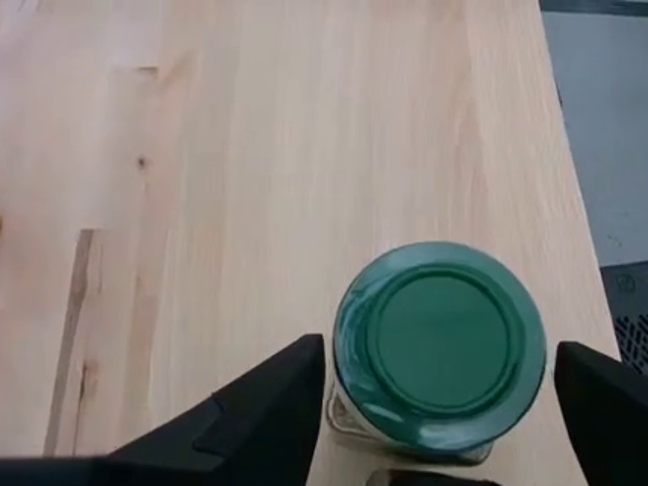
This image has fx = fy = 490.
<question>how wide the green-lidded jar is in centimeters? No need to be exact. Return JSON.</question>
<answer>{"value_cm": 4}</answer>
<question>If I'm looking through this camera, how far away is the green-lidded jar in centimeters? No need to be exact. Return JSON.</question>
<answer>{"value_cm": 10}</answer>
